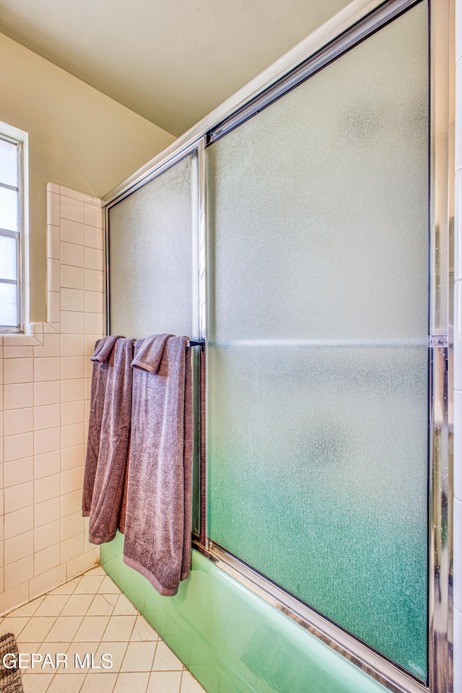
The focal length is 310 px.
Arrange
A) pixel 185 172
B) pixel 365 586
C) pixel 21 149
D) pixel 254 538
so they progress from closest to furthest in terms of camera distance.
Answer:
pixel 365 586 < pixel 254 538 < pixel 185 172 < pixel 21 149

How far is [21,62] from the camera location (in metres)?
1.30

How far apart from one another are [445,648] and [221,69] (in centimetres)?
206

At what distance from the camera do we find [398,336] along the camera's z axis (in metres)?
0.64

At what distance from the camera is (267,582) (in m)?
0.87

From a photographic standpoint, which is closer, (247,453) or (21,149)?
(247,453)

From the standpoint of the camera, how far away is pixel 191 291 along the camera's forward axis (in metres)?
1.10

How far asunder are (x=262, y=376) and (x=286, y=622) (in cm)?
63

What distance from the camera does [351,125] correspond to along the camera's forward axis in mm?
698

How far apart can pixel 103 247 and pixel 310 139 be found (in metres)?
1.16

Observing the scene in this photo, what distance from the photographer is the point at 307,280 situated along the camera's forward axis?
78cm

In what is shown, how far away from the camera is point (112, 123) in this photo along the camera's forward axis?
160 cm

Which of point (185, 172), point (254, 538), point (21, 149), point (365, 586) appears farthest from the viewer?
point (21, 149)

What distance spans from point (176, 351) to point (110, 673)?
1.12m

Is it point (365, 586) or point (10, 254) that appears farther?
point (10, 254)

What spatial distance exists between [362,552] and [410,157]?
0.83 metres

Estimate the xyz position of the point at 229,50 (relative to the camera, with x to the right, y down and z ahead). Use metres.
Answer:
(-0.01, -1.26, 1.34)

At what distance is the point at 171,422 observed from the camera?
3.29ft

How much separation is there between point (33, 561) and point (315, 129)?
6.19 ft

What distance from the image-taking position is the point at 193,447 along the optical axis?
3.46 feet

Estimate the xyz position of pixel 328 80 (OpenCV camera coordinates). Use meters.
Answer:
(0.23, -0.62, 0.74)

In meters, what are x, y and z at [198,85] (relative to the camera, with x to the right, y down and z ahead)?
(-0.16, -1.26, 1.52)

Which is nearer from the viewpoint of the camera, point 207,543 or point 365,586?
point 365,586
